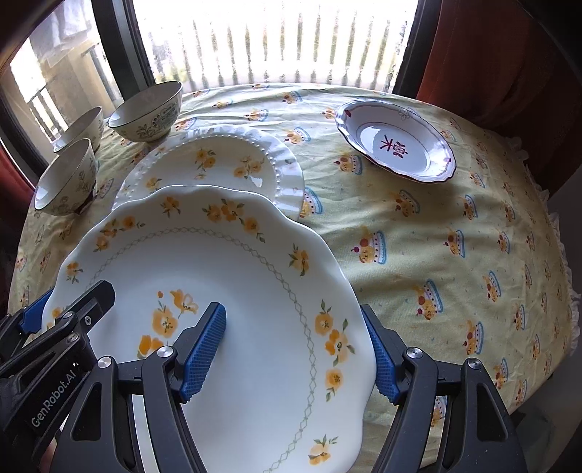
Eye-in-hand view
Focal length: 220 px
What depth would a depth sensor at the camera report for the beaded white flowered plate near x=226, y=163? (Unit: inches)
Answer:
9.3
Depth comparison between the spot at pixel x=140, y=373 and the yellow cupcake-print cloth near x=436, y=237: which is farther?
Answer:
yellow cupcake-print cloth near x=436, y=237
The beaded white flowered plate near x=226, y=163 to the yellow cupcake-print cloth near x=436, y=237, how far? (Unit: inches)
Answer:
10.0
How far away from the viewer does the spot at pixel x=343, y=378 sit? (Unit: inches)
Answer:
3.3
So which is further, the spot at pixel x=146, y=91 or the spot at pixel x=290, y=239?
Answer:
spot at pixel x=146, y=91
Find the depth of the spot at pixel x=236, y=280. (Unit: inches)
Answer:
5.0
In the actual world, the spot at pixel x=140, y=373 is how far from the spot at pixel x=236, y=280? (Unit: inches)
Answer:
3.0
